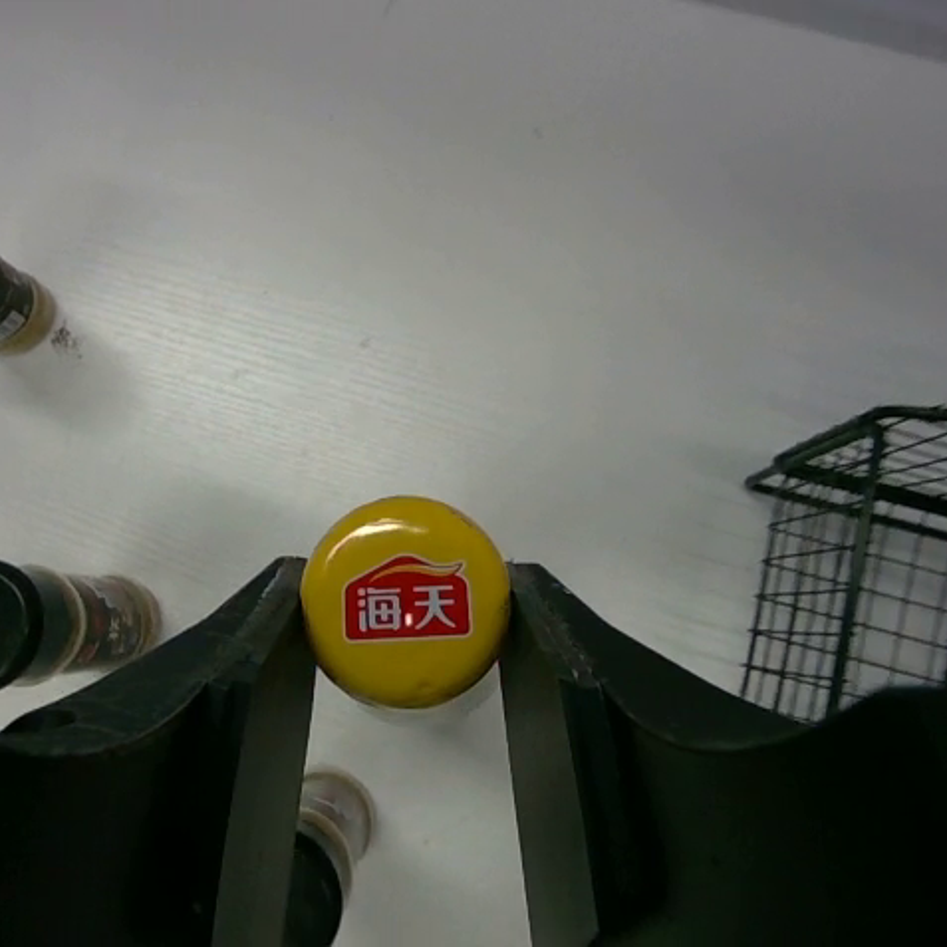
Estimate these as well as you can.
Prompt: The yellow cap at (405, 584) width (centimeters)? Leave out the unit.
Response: 3.1

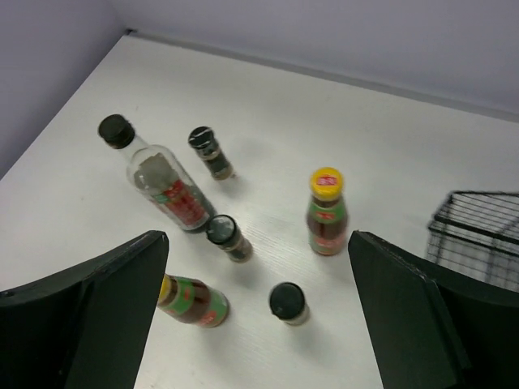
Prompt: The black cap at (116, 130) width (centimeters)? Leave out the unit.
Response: 3.6

